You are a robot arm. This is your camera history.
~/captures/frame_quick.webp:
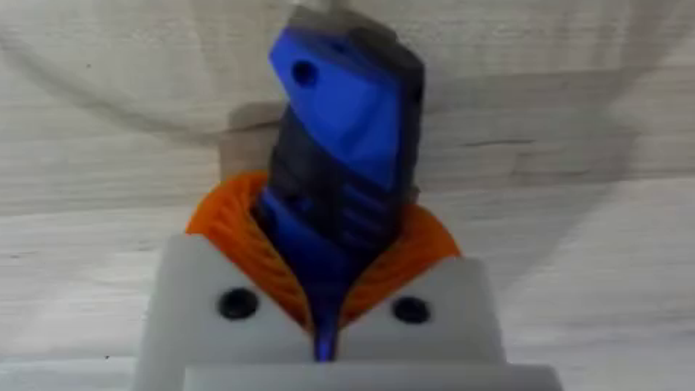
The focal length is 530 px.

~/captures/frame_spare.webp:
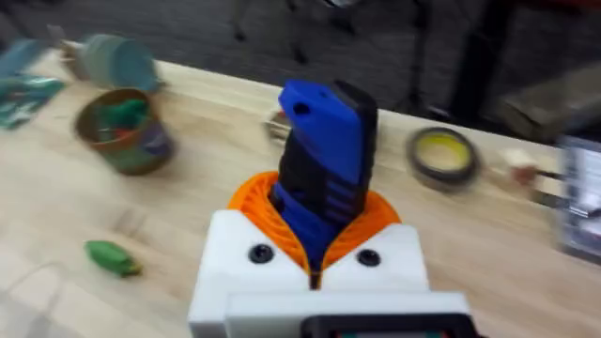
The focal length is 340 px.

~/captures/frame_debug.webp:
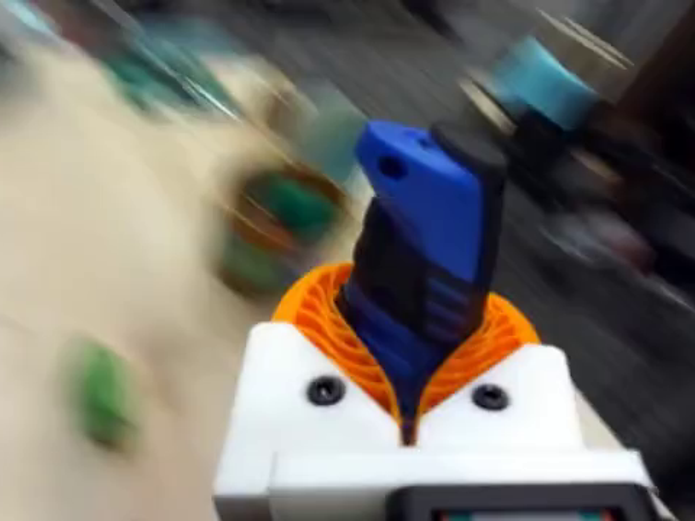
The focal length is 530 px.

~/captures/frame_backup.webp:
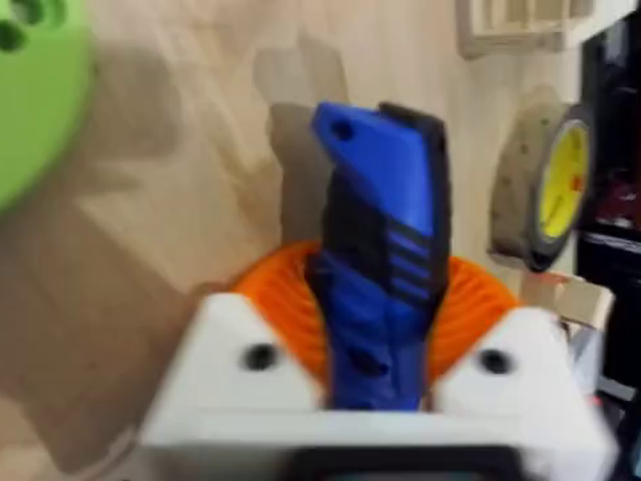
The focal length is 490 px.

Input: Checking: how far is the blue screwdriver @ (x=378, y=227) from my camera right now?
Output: 16.2 centimeters.
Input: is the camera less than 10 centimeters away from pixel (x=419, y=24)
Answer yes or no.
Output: No.
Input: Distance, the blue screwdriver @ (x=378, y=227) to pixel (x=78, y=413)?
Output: 10.6 centimeters.
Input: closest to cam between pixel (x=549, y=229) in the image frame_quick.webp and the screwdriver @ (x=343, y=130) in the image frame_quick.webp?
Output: The screwdriver @ (x=343, y=130) in the image frame_quick.webp.
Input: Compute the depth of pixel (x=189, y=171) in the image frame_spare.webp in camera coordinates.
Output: 61.4 centimeters.
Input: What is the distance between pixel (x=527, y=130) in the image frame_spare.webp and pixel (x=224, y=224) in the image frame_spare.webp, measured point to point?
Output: 188.2 centimeters.
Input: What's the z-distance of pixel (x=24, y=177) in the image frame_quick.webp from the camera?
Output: 18.6 centimeters.
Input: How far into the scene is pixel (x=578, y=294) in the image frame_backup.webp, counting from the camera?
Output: 35.0 centimeters.
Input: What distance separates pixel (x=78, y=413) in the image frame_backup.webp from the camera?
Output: 15.1 centimeters.
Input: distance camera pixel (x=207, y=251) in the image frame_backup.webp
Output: 16.8 centimeters.
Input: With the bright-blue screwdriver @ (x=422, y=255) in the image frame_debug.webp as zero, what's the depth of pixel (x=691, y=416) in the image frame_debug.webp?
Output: 190.5 centimeters.
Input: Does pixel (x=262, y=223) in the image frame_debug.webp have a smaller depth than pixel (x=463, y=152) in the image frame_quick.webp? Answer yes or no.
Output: No.
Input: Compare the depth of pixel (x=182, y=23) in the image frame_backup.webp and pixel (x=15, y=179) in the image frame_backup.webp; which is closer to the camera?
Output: Pixel (x=15, y=179) in the image frame_backup.webp.
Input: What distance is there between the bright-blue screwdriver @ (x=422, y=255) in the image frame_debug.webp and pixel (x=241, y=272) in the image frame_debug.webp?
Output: 39.1 centimeters.
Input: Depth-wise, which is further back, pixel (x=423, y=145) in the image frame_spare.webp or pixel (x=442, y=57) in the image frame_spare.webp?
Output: Pixel (x=442, y=57) in the image frame_spare.webp.
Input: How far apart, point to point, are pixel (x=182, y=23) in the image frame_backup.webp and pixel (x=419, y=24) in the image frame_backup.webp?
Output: 11.6 centimeters.
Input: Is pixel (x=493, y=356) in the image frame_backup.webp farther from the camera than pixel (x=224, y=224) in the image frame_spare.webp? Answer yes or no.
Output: No.
